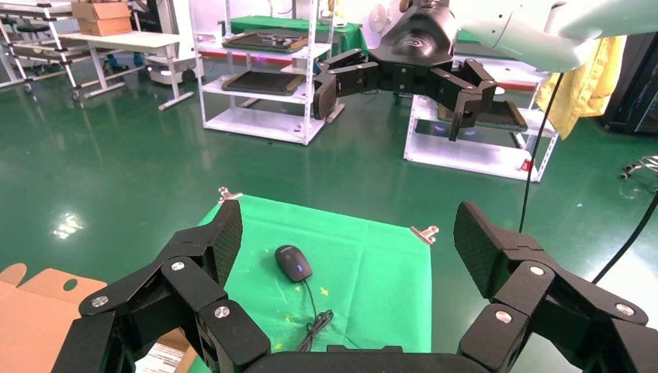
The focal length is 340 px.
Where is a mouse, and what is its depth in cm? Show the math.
Position in the image: (291, 259)
Opposite edges: (282, 269), (304, 255)
Size in the image = √((304 - 282)² + (269 - 255)²) = 26 px
True size ≈ 5.6 cm
Distance from the camera = focal length · true size / size in the image = 340 · 5.6 / 26 = 73.2 cm
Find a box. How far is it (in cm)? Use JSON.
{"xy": [103, 17], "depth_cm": 275.2}
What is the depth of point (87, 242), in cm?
170.5
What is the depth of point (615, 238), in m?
1.834
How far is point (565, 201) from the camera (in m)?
2.110
